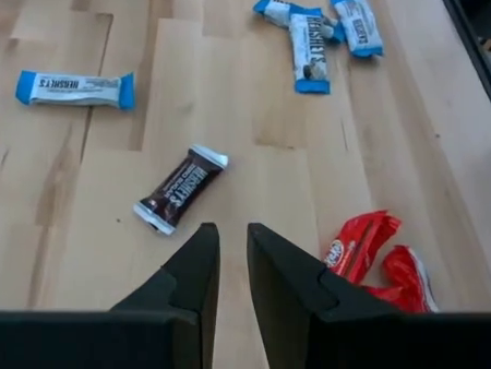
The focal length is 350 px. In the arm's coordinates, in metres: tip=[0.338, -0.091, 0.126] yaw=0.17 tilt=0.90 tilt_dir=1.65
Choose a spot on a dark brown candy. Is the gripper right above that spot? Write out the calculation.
Dark brown candy: pixel (160, 209)
Going straight down, the gripper lands at: (196, 312)
Error right in the image ≈ -0.025 m
Error up in the image ≈ 0.064 m
Image right, in the arm's axes = (cos(yaw), sin(yaw)) = (cos(0.17), sin(0.17)) = (0.986, 0.169)
Image up, in the arm's axes = (-sin(yaw), cos(yaw)) = (-0.169, 0.986)
Move = error right · image right + error up · image up = -0.025 · (0.986, 0.169) + 0.064 · (-0.169, 0.986) = (-0.035, 0.059) m
Target = tip + move = (0.338, -0.091) + (-0.035, 0.059) = (0.303, -0.032) m
Distance to move = √((-0.035)² + 0.059²) = 0.069 m
Lined up (within 0.02 m)? 0.069 ≥ 0.02, so no
